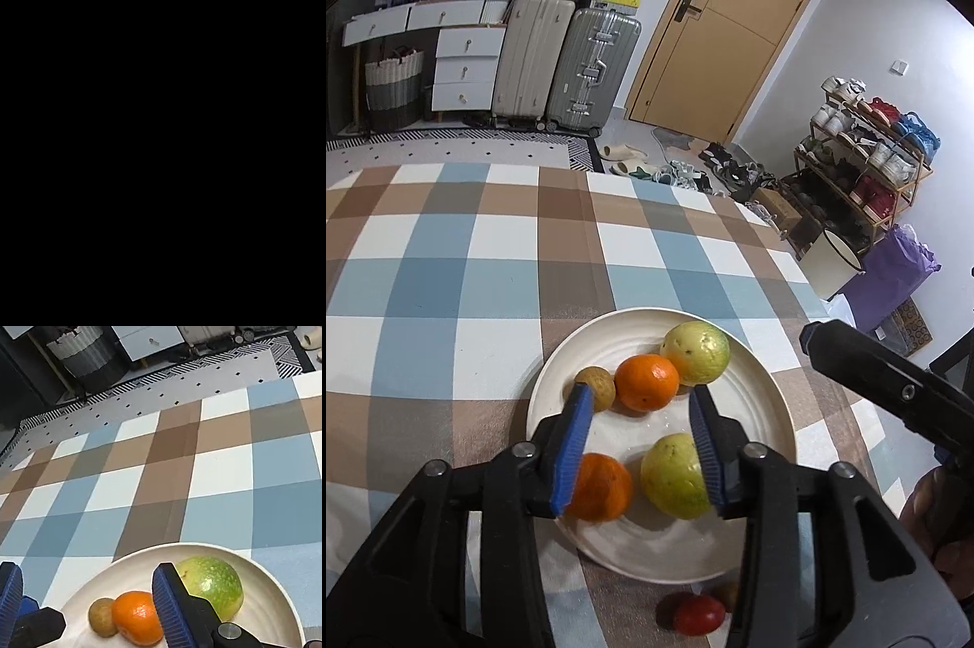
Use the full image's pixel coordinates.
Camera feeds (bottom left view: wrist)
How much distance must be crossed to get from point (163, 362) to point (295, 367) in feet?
2.869

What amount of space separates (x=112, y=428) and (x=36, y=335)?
179.3 centimetres

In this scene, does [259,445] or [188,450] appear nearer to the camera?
[259,445]

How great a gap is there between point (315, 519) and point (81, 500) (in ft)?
0.893

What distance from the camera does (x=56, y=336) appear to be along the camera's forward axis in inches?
72.55

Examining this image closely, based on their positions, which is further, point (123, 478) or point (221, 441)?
point (123, 478)

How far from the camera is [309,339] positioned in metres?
1.233

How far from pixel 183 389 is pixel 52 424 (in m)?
0.941

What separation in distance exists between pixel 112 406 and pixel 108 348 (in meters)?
0.446

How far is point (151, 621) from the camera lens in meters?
0.196

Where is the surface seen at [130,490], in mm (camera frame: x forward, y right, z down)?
(359, -34, 4)

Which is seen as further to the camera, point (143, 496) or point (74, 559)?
point (143, 496)

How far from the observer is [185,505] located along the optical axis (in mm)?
308

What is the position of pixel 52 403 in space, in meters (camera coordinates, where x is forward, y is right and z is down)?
(2.138, -0.761, -0.610)

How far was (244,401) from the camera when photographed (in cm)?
38.8

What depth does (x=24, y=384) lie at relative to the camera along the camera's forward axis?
78.11 inches

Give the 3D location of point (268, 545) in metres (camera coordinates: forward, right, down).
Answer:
(0.239, 0.086, 0.045)

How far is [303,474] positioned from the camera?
0.272 m

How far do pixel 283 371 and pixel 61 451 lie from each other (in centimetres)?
107.4

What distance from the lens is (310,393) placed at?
1.122 feet

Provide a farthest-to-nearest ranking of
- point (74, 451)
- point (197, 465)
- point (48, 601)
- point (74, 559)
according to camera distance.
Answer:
point (74, 451) → point (197, 465) → point (74, 559) → point (48, 601)

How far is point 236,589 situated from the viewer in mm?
184

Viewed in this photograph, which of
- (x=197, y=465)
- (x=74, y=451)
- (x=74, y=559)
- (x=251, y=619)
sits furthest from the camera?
(x=74, y=451)
